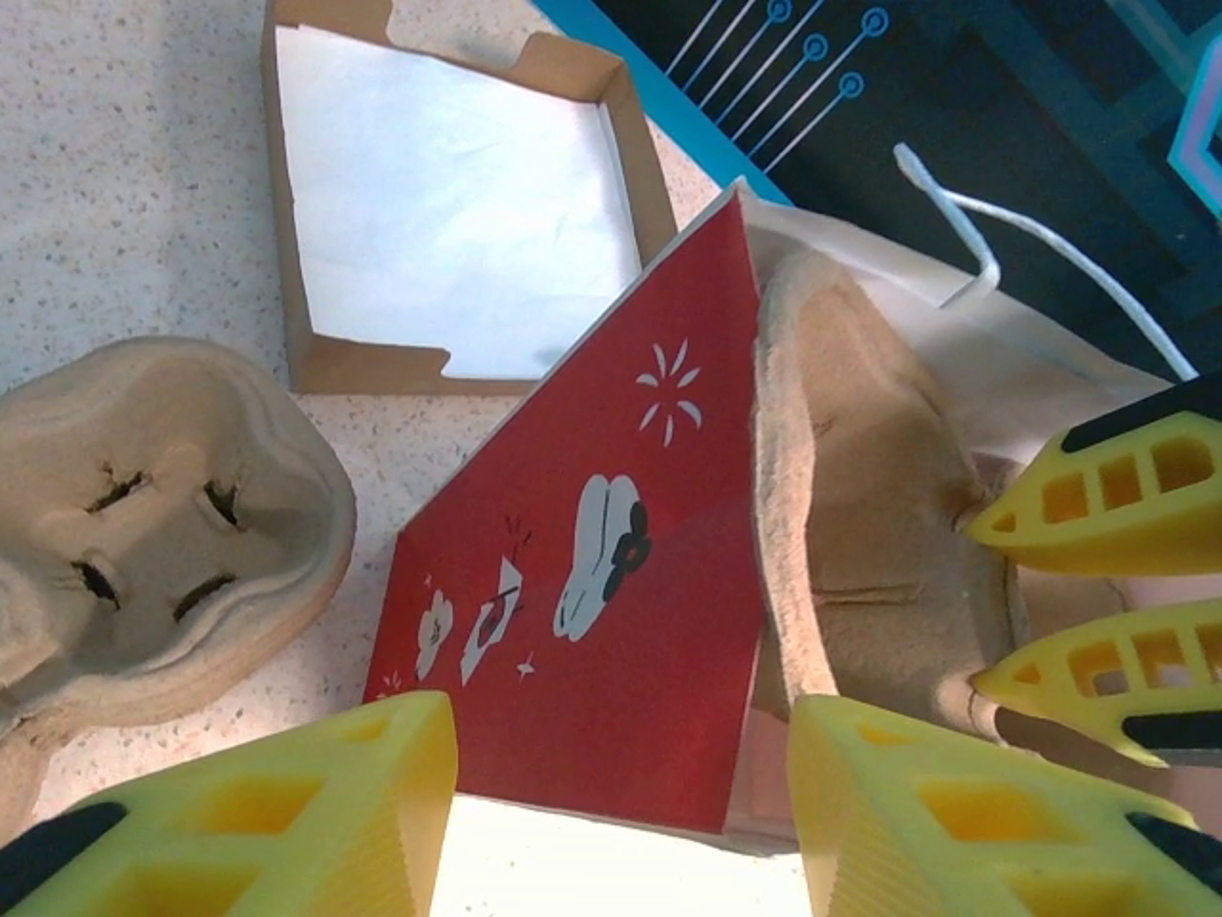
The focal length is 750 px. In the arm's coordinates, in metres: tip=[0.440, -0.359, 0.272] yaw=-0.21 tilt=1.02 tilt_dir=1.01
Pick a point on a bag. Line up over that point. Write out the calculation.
Bag: pixel (611, 575)
Spot straight below the gripper: (310, 786)
Gap right in the image ≈ 0.019 m
Gap up in the image ≈ 0.033 m
Image right, in the arm's axes = (cos(yaw), sin(yaw)) = (cos(-0.21), sin(-0.21)) = (0.978, -0.208)
Image up, in the arm's axes = (-sin(yaw), cos(yaw)) = (0.208, 0.978)
Move = gap right * image right + gap up * image up = 0.019 * (0.978, -0.208) + 0.033 * (0.208, 0.978) = (0.025, 0.028) m
Target = tip + move = (0.440, -0.359) + (0.025, 0.028) = (0.465, -0.331) m
Length of the move = sqrt(0.025^2 + 0.028^2) = 0.038 m
Lined up to begin with (within 0.02 m)? 0.038 >= 0.02, so no
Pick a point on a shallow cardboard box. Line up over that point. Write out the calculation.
Shallow cardboard box: pixel (461, 191)
Spot straight below the gripper: (310, 786)
Gap right in the image ≈ 0.021 m
Gap up in the image ≈ 0.300 m
Image right, in the arm's axes = (cos(yaw), sin(yaw)) = (cos(-0.21), sin(-0.21)) = (0.978, -0.208)
Image up, in the arm's axes = (-sin(yaw), cos(yaw)) = (0.208, 0.978)
Move = gap right * image right + gap up * image up = 0.021 * (0.978, -0.208) + 0.300 * (0.208, 0.978) = (0.083, 0.289) m
Target = tip + move = (0.440, -0.359) + (0.083, 0.289) = (0.523, -0.070) m
Length of the move = sqrt(0.083^2 + 0.289^2) = 0.301 m
Lined up to begin with (within 0.02 m)? 0.301 >= 0.02, so no
